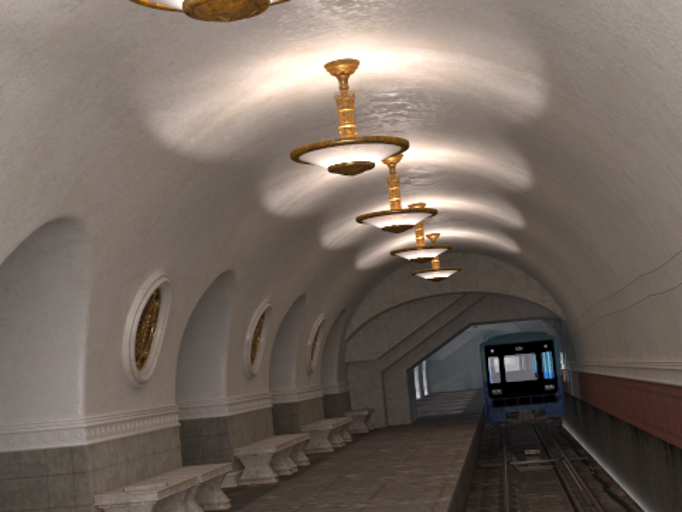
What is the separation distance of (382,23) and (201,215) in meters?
4.41

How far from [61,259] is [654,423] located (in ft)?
26.5

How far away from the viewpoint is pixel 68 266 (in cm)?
1093

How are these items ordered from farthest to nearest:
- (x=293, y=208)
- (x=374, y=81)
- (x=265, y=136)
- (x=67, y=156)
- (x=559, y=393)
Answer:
(x=559, y=393)
(x=293, y=208)
(x=265, y=136)
(x=374, y=81)
(x=67, y=156)

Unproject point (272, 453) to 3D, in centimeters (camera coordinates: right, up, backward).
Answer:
(-95, -273, -1724)

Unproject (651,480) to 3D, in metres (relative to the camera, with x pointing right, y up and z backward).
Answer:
(4.29, -3.10, -17.30)

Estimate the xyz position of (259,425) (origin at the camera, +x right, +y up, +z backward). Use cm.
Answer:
(-126, -263, -1941)

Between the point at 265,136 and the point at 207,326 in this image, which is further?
the point at 207,326

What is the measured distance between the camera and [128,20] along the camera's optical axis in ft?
26.4

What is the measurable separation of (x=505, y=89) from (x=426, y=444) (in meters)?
12.7

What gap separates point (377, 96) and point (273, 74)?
1.78 meters

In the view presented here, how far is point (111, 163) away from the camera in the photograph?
32.9 ft

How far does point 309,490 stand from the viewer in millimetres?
15613

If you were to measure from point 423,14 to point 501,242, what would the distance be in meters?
16.1

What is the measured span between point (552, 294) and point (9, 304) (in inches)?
746

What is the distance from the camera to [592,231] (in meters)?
15.3

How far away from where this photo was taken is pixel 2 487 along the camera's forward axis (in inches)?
448

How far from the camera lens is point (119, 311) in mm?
12166

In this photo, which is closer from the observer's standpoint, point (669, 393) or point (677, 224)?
point (677, 224)

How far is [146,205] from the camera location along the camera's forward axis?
11487 mm

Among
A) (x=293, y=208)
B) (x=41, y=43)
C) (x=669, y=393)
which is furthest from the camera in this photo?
(x=293, y=208)

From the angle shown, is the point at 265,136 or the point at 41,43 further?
the point at 265,136

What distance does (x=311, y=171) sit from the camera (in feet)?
49.1
